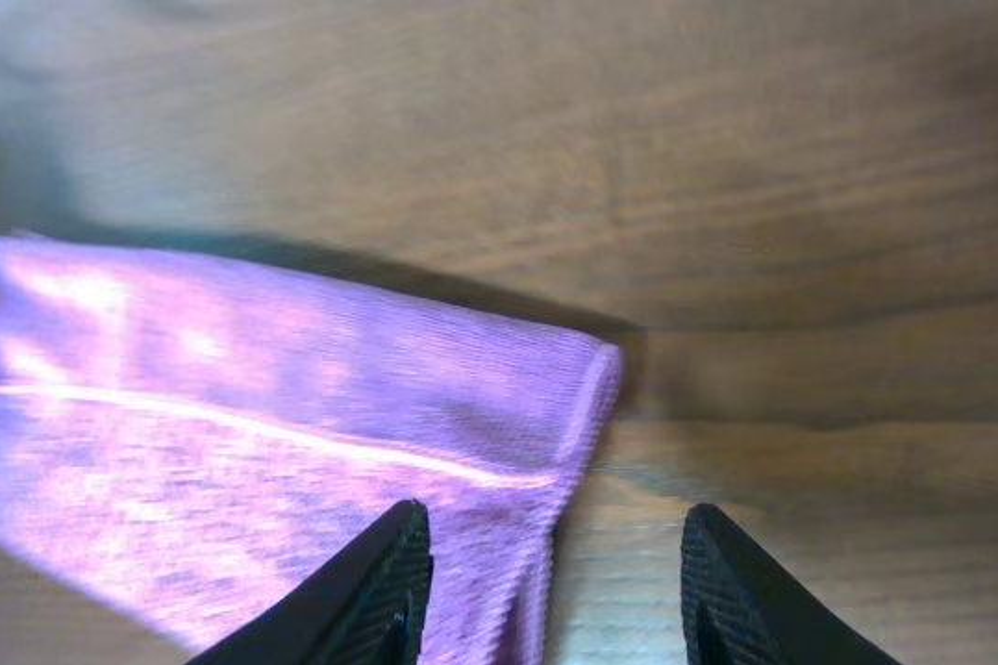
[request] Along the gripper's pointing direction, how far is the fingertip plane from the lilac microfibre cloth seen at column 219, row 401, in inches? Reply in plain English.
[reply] Along the gripper's pointing direction, the lilac microfibre cloth seen at column 219, row 401 lies ahead of the fingertips by 3.5 inches.
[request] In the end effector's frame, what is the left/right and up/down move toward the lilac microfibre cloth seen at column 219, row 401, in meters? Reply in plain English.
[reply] To center the lilac microfibre cloth seen at column 219, row 401 on the tool axis, the gripper moves 0.105 meters to the left and 0.026 meters down.
